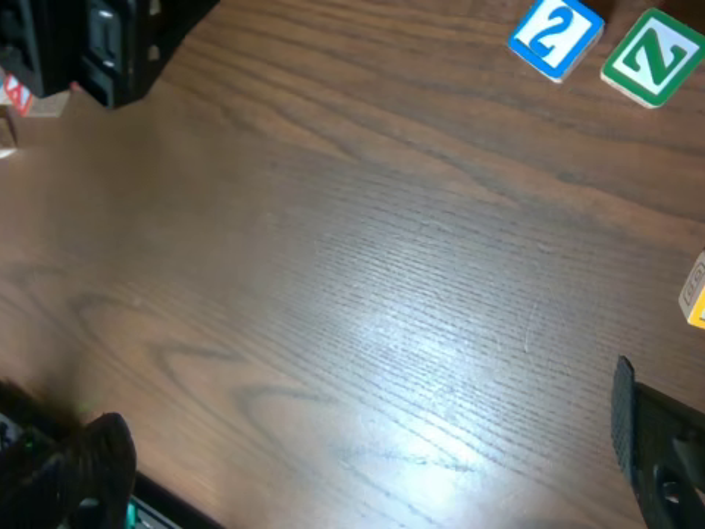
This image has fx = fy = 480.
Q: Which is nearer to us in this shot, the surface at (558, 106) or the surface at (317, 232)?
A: the surface at (558, 106)
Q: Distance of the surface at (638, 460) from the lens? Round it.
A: 9 centimeters
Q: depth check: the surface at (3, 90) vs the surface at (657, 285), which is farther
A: the surface at (3, 90)
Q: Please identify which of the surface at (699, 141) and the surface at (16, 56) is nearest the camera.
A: the surface at (16, 56)
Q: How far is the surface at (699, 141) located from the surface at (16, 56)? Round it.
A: 30 centimeters
